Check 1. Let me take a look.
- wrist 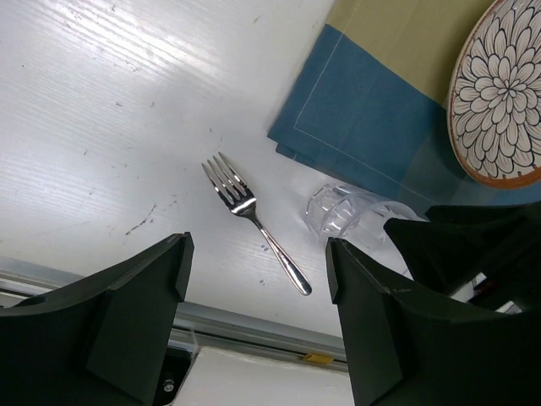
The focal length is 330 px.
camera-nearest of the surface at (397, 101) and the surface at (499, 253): The surface at (499, 253).
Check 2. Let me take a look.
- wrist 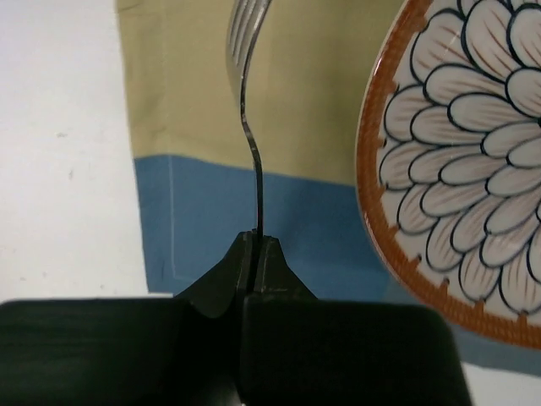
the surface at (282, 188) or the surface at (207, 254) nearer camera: The surface at (282, 188).
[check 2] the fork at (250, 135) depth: 17 centimetres.
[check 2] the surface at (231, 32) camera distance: 15 centimetres.
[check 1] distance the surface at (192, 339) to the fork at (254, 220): 16 centimetres.
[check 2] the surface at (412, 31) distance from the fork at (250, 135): 9 centimetres.
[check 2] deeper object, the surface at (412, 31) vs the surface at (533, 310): The surface at (533, 310).
